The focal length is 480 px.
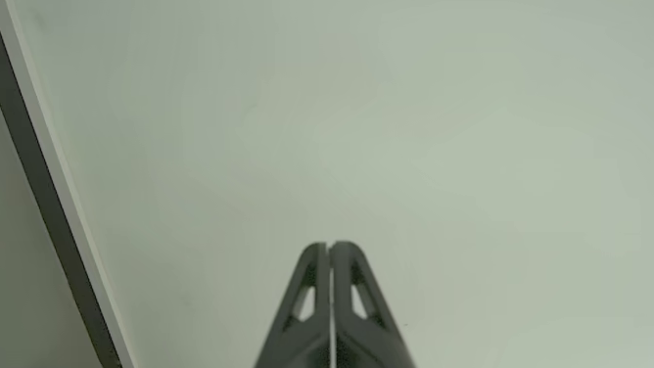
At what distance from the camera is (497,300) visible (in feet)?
2.59

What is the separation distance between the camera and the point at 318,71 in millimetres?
652

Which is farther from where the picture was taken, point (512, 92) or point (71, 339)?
point (71, 339)

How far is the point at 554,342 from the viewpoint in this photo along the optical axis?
0.82m

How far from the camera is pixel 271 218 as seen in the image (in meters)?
0.75

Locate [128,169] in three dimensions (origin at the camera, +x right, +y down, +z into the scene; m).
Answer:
(-0.300, -0.021, 0.724)

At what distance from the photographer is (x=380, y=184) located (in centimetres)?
71.4

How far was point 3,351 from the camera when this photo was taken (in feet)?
2.16

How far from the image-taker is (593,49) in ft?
2.04

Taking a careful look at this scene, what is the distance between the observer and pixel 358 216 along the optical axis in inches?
29.03

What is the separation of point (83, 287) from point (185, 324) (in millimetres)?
187

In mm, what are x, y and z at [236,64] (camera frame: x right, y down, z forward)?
(-121, -160, 653)

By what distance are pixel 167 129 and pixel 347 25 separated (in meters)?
0.29

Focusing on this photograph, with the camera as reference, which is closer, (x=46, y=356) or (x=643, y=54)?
(x=643, y=54)

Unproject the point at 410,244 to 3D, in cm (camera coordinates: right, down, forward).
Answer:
(13.3, 9.6, 75.4)

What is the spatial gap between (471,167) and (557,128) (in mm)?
125

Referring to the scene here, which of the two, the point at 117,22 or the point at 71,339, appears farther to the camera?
the point at 71,339

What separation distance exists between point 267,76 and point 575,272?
566mm

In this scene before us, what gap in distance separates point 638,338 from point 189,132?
818 mm

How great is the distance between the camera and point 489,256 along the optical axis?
75.5 centimetres

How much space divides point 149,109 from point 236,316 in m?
0.38
